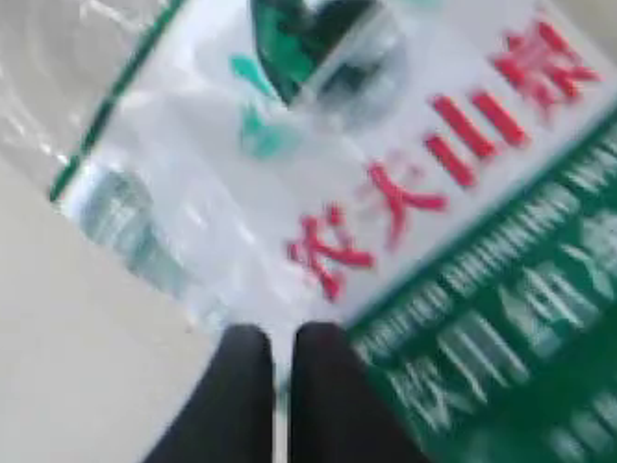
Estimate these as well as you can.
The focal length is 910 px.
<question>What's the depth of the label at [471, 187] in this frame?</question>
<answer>roughly 127 millimeters</answer>
